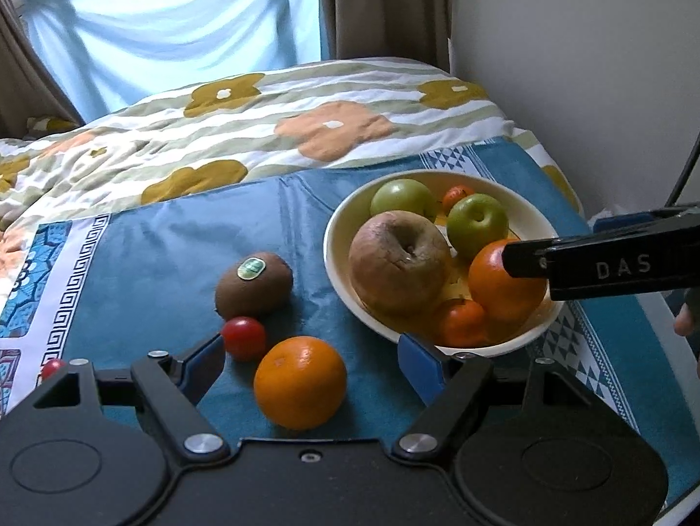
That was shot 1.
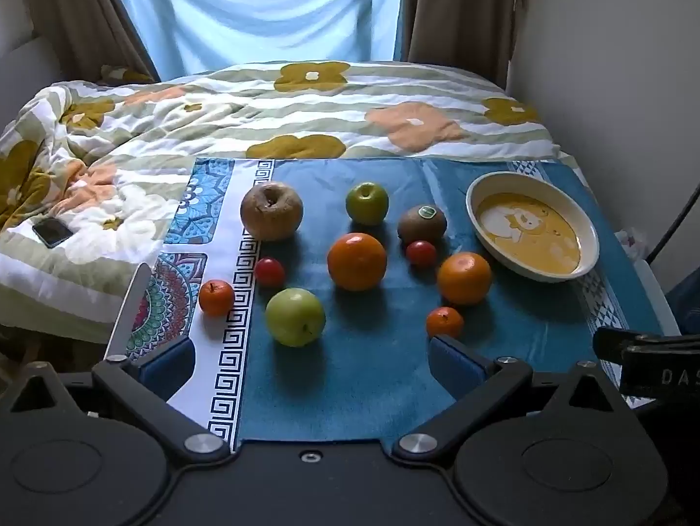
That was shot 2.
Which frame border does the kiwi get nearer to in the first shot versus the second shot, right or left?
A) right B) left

B

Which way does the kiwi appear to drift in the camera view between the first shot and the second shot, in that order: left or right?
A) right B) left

A

